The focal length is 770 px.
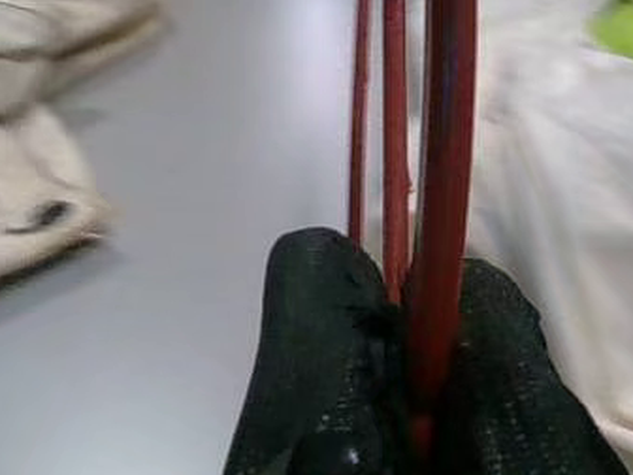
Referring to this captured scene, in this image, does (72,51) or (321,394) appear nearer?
(321,394)

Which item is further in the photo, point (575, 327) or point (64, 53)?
point (64, 53)

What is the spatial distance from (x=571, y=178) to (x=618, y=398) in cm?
6.8

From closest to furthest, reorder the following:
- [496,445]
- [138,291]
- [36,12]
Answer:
[496,445], [138,291], [36,12]

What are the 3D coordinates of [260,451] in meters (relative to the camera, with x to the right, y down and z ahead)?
(-0.004, 0.017, 0.061)

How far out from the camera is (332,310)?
0.237ft

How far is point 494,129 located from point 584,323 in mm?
77

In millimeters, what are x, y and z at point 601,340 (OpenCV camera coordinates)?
(85, 31, 221)

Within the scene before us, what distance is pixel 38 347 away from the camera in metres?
0.29

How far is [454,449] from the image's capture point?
62 millimetres

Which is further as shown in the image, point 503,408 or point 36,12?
point 36,12

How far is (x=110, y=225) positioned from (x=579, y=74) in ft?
0.71

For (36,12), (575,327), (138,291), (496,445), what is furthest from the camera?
(36,12)

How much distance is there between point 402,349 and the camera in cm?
7.1

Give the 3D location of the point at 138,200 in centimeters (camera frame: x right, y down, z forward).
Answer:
(-8.6, -1.8, 36.9)

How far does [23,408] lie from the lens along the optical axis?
26.7 centimetres

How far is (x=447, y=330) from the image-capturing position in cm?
6.9

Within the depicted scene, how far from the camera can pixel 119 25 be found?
514mm

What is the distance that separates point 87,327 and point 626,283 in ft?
0.65

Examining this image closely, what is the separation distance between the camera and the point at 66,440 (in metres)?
0.26

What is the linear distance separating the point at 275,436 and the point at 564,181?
0.637 feet

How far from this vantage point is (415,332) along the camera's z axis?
0.07 metres

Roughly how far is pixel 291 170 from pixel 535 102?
0.15 meters
